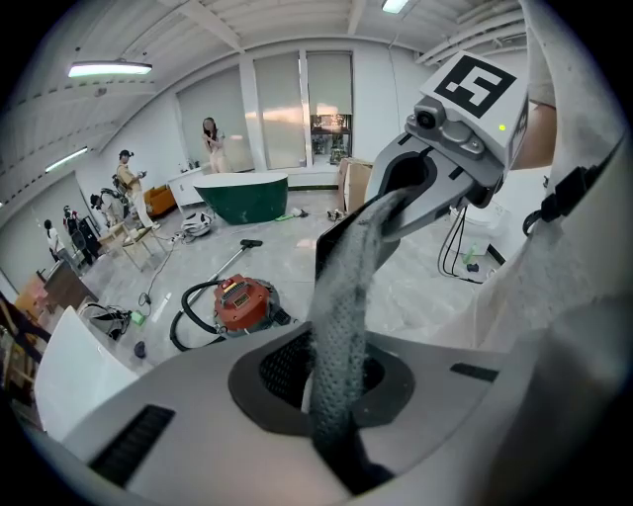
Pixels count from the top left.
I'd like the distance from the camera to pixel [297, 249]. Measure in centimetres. 141.0 cm
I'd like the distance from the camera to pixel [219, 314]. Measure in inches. 20.2 in
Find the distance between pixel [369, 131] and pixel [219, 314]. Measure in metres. 3.210 m
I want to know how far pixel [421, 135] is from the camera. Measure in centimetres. 9.8 cm
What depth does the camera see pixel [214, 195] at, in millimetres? 1478 mm
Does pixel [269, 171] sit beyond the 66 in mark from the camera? Yes
